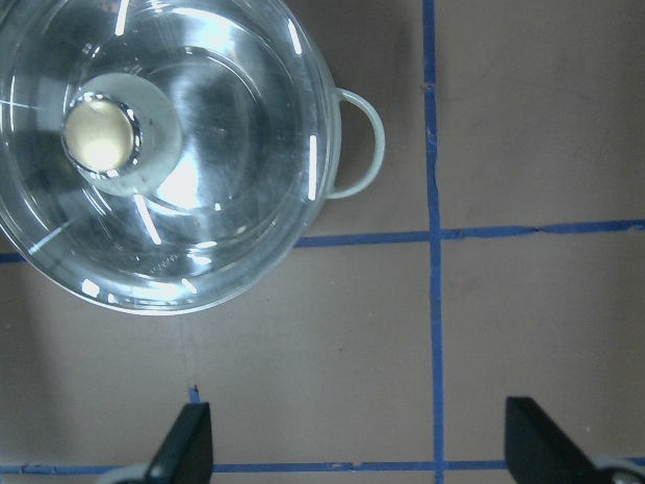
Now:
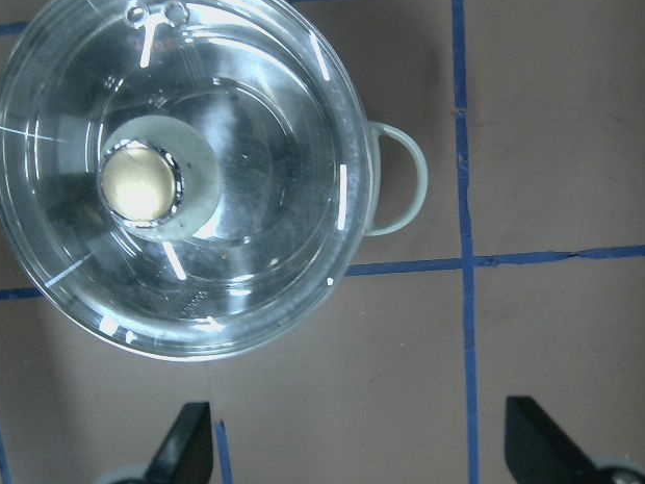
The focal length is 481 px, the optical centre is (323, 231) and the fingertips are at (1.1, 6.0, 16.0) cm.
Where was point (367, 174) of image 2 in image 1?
[325, 136]
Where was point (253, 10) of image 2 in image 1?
out of view
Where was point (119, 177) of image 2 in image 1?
[80, 128]
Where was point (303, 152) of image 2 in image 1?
[272, 121]
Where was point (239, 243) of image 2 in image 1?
[211, 209]
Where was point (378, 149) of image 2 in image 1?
[338, 113]
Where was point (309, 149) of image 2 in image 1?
[277, 117]
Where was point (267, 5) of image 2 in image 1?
out of view
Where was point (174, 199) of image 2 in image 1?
[132, 151]
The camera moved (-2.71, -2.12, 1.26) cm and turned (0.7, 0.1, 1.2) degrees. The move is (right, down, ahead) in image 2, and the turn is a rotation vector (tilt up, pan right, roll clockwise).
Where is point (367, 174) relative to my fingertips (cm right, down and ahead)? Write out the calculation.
In image 1: (325, 136)
Lens distortion: small
Corrected for the turn = (325, 136) rotated by (-0.7, -0.1, -1.2) degrees = (322, 142)
Parallax in x = 322 − 367 = -45 px
Pixels from centre = 322 − 323 = -1 px
Depth = (focal length × move right − pixels from centre × move ahead) / parallax = (481 × (-2.71) − (-1) × 1.26) / (-45) = (-1303.51 − (-1.26)) / (-45) = -1302.25 / (-45) = 28.9 cm
Right of the camera = (x − centre x) × depth / focal length = (367 − 323) × 28.9 / 481 = 2.6 cm
Down from the camera = (y − centre y) × depth / focal length = (174 − 231) × 28.9 / 481 = -3.4 cm
From the fingertips = (right, down, depth) − fingertips = (2.6, -3.4, 28.9) − (1.1, 6.0, 16.0) = (1.5, -9.4, 12.9) cm
Between the fingers? no
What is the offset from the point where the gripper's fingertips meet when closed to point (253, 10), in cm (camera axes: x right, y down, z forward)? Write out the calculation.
In image 1: out of view, so can't triangulate
Depth ≈ 28.5 cm
Right of the camera = (x − centre x) × depth / focal length = (253 − 323) × 28.5 / 481 = -4.1 cm
Down from the camera = (y − centre y) × depth / focal length = (10 − 231) × 28.5 / 481 = -13.1 cm
From the fingertips = (right, down, depth) − fingertips = (-4.1, -13.1, 28.5) − (1.1, 6.0, 16.0) = (-5.2, -19.1, 12.5) cm
Between the fingers? no
